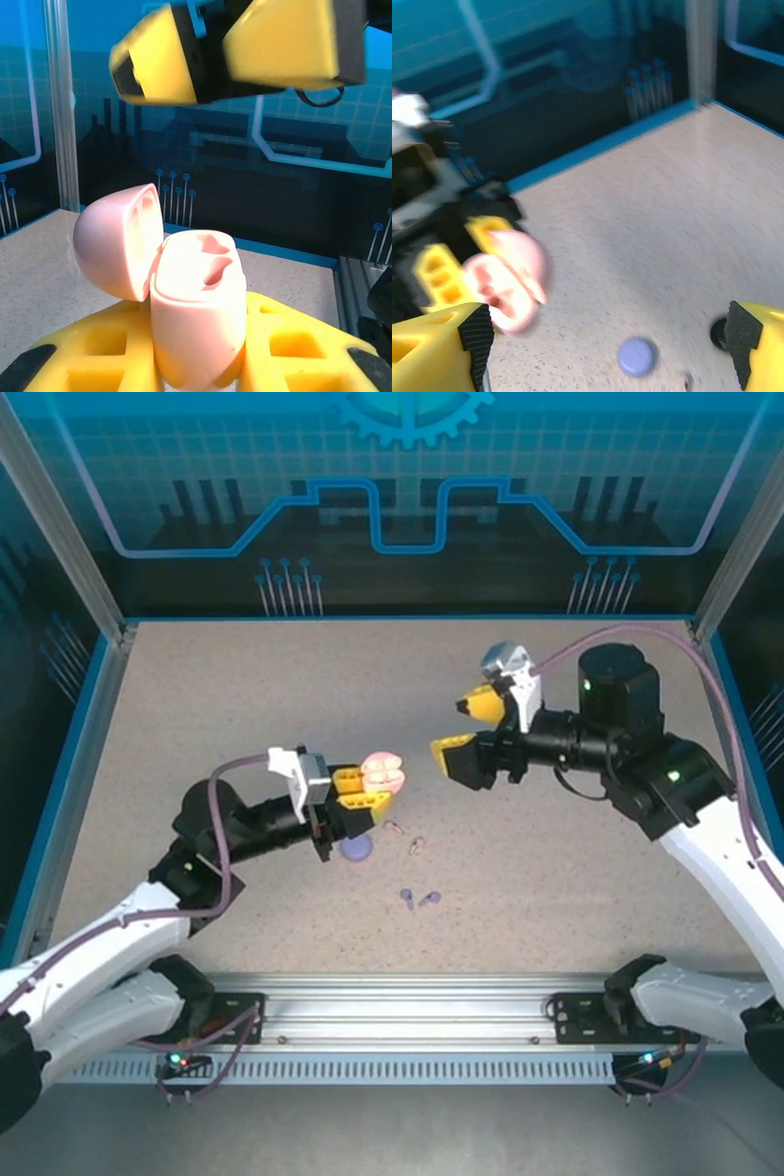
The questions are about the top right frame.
In the end effector frame, the vertical misalignment between the approach axis and the purple disc at pixel (635, 356) is 12 inches down.
The left-right offset of the case at pixel (504, 282) with respect to the end effector is 2 inches to the left.
The forward offset of the purple disc at pixel (635, 356) from the gripper's fingertips along the gripper's axis is 8 inches.
